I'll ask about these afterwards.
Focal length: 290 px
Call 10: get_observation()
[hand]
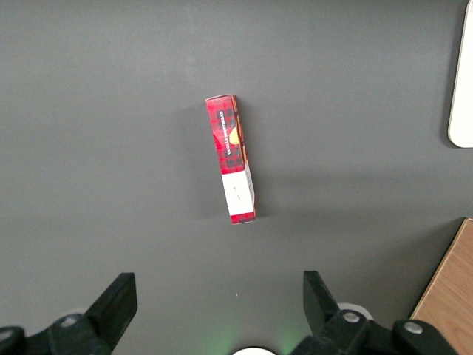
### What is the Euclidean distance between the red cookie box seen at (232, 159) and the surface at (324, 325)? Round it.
I get 37 centimetres.

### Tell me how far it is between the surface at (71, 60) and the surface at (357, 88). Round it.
About 53 centimetres, straight-line.

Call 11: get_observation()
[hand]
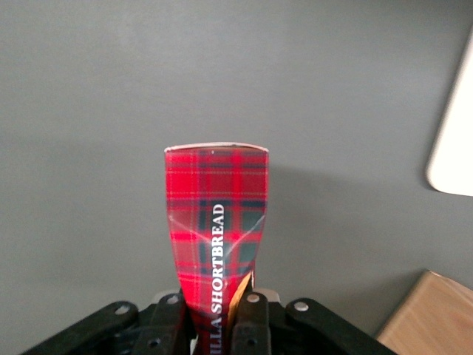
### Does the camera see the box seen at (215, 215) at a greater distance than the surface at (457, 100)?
nope

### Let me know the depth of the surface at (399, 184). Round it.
Estimated at 45 centimetres.

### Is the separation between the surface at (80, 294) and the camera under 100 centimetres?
yep

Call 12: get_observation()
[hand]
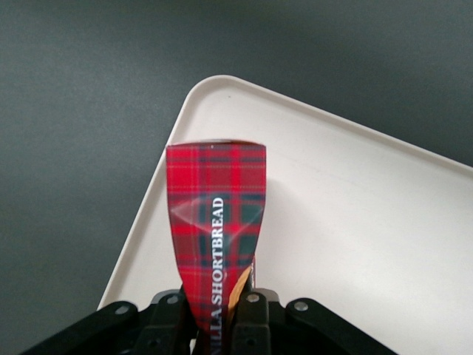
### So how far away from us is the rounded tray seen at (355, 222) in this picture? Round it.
The camera is 25 centimetres from the rounded tray seen at (355, 222).

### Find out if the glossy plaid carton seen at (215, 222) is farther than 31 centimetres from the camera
nope

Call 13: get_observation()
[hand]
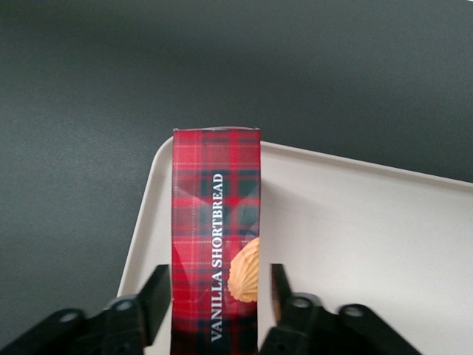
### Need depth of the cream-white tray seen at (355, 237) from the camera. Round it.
Looks like 22 centimetres.

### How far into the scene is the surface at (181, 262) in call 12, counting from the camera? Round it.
Its depth is about 13 centimetres.

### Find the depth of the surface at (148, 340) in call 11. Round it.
It's 9 centimetres away.

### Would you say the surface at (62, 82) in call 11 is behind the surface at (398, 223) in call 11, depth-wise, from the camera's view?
nope

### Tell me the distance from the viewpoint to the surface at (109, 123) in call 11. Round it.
The camera is 41 centimetres from the surface at (109, 123) in call 11.

